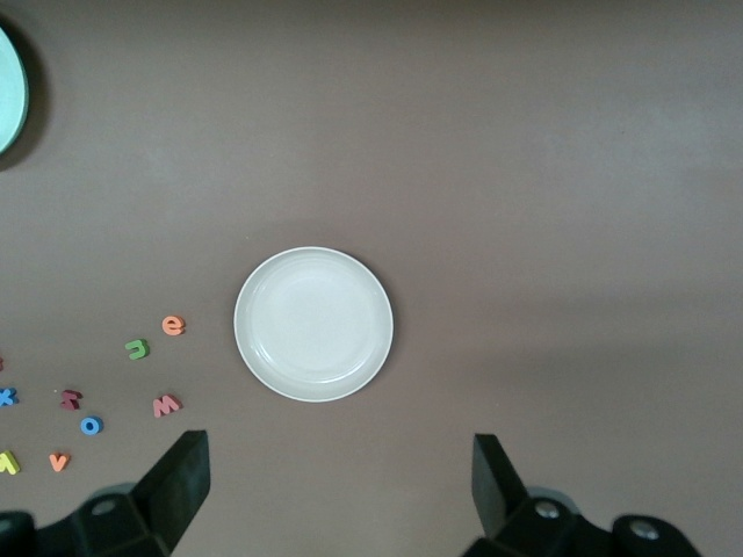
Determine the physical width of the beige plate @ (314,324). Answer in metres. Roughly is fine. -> Approximately 0.20 metres.
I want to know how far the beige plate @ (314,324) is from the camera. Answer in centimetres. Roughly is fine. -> Approximately 58 centimetres.
